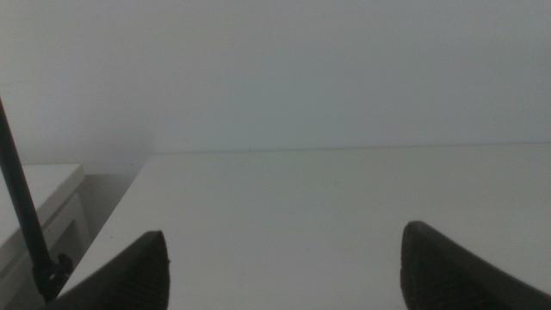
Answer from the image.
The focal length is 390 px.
Compute the distance along the gripper's forward axis from the finger tips to the dark thin rod.
28.8 centimetres.

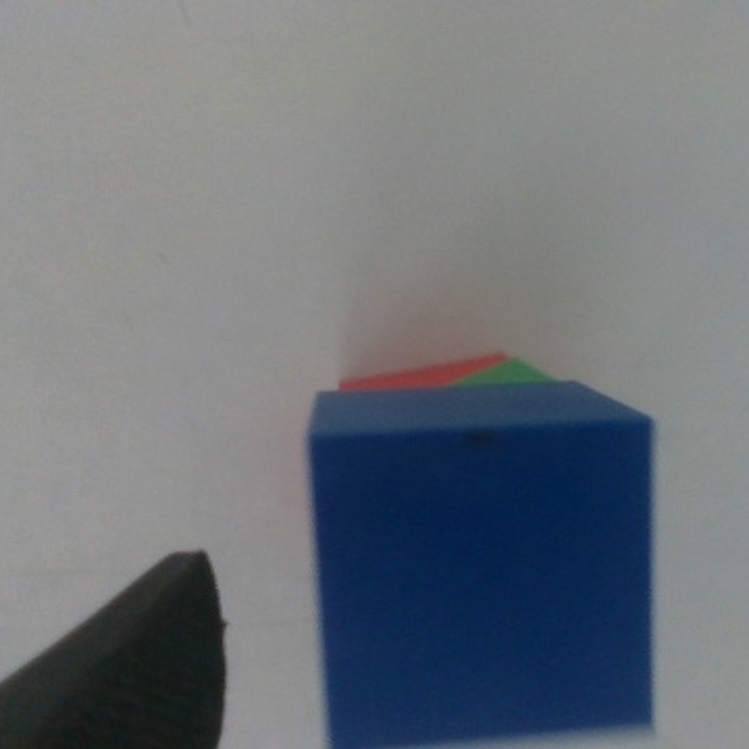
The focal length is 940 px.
Compute the distance along the gripper's forward axis from the finger tips to the blue cube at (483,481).
3.5 centimetres.

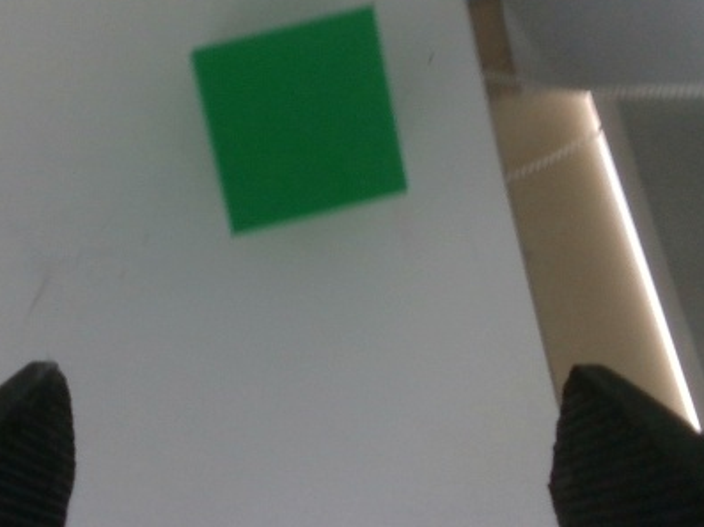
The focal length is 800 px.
Compute the distance along the gripper's forward axis from the finger tips to the green cube.
10.2 centimetres.

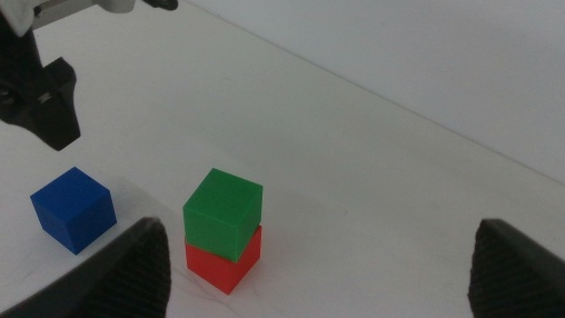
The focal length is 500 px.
Compute the distance along the gripper's forward axis from the finger tips to the green cube at (224,205).
26.8 centimetres.

